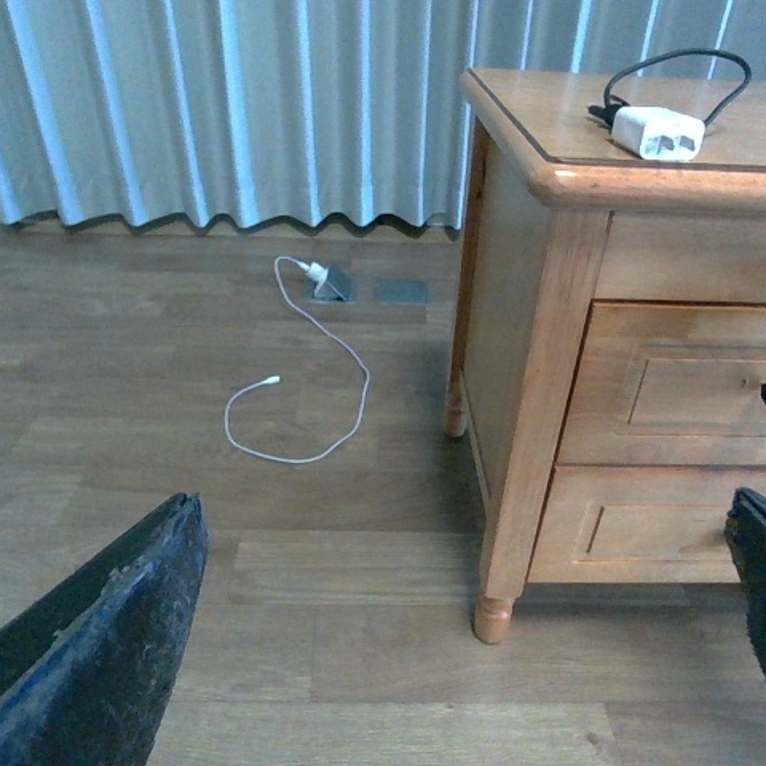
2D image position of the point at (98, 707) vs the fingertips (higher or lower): Lower.
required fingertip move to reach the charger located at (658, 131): 14.9 cm to the right / 1.6 cm up / 32.5 cm forward.
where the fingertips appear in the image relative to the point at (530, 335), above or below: Below.
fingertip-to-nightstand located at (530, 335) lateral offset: 9.0 cm to the right.
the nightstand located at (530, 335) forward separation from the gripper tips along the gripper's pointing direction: 33.8 cm.
